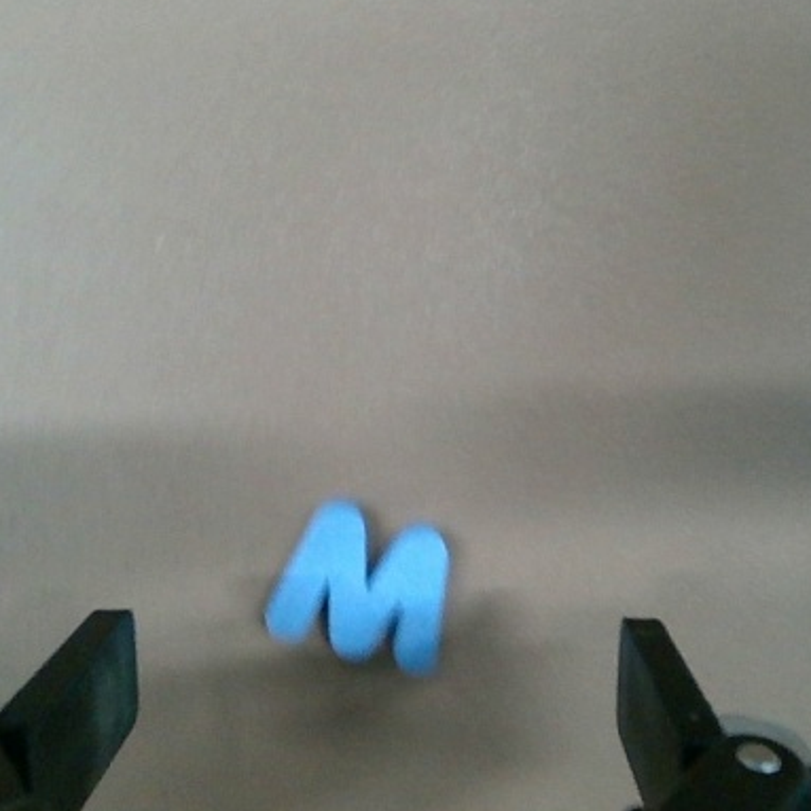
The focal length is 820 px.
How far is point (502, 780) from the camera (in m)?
0.19
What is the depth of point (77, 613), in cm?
18.2
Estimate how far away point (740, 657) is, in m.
0.20
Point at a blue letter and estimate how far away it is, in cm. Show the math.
Pixel: (327, 570)
Edges: (288, 563), (443, 608)
Size in the image = √((443 − 288)² + (608 − 563)²) = 161 px
Physical size ≈ 3.6 cm
Depth = focal length × physical size / size in the image = 820 × 3.6 / 161 = 18.3 cm
